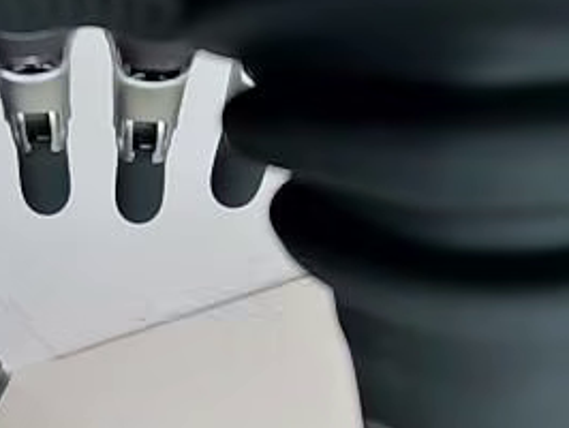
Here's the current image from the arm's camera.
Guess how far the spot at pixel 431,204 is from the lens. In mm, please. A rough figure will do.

Around 55 mm.

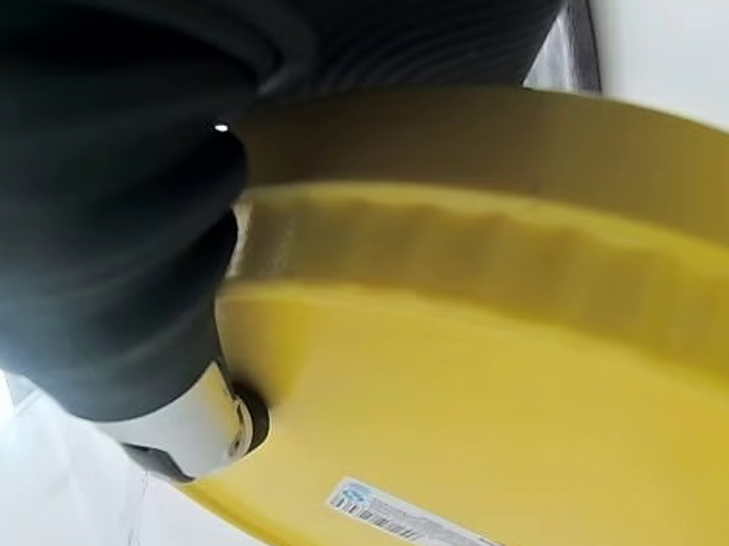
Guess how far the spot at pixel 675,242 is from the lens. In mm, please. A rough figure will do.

Around 65 mm.

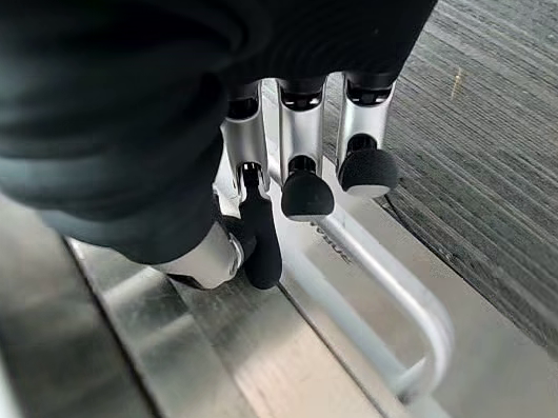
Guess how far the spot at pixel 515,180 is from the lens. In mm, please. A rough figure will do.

Around 484 mm.

